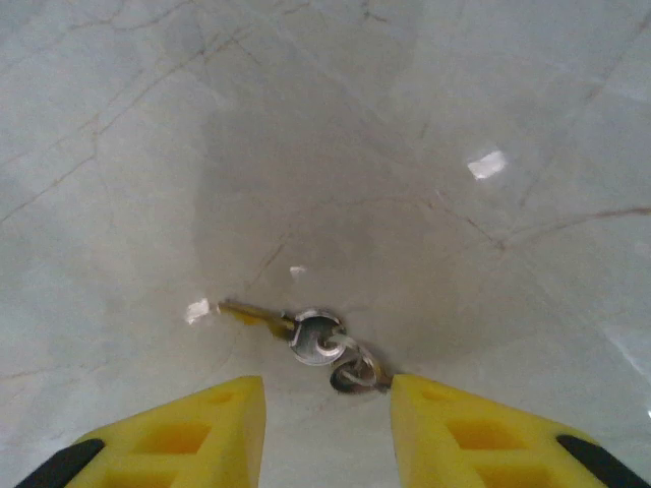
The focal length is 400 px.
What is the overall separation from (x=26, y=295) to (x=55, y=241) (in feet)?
0.06

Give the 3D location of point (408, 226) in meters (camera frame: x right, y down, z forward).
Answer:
(0.018, -0.004, 0.080)

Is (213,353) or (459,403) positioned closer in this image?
(459,403)

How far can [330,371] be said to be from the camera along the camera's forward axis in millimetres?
102

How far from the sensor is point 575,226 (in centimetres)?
8.0

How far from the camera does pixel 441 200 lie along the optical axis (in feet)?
0.25

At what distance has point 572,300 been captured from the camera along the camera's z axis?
3.52 inches

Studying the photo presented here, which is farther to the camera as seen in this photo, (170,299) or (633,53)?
(170,299)

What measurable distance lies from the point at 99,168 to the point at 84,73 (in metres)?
0.02

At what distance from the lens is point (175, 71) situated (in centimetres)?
6.6

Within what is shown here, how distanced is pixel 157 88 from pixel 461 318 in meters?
0.08

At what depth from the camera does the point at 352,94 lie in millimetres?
68

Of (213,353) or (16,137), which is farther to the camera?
(213,353)

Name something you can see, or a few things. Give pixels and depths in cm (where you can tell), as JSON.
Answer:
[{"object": "little silver ring", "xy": [356, 374]}, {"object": "key", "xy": [290, 327], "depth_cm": 9.4}]

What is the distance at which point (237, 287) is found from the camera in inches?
3.48

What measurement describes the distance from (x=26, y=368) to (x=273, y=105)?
0.309 feet

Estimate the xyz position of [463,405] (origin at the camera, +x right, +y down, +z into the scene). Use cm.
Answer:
(2.6, 3.0, 7.3)

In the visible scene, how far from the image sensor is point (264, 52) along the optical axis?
0.06 meters
